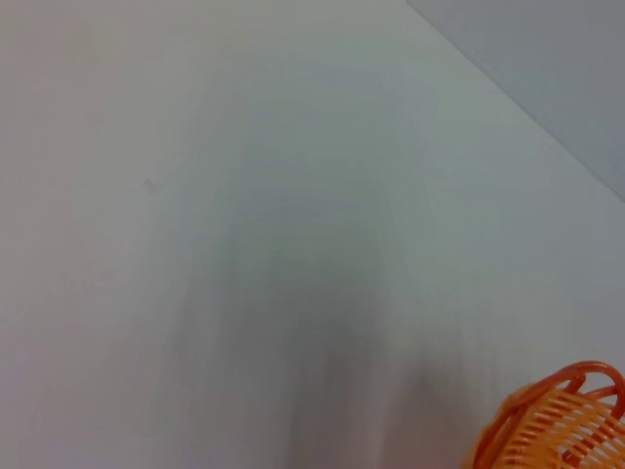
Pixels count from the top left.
farther from camera (the point at (85, 104) vs the point at (613, 40))	The point at (613, 40)
the point at (103, 359) z-depth	17.0 centimeters
depth to the point at (522, 135)	43.9 centimeters
the point at (461, 172) depth	35.3 centimeters
estimated depth of the point at (458, 136)	36.9 centimeters
est. distance the point at (613, 40) to the point at (103, 359)	38.0 centimeters
camera range to the point at (461, 88)	39.9 centimeters
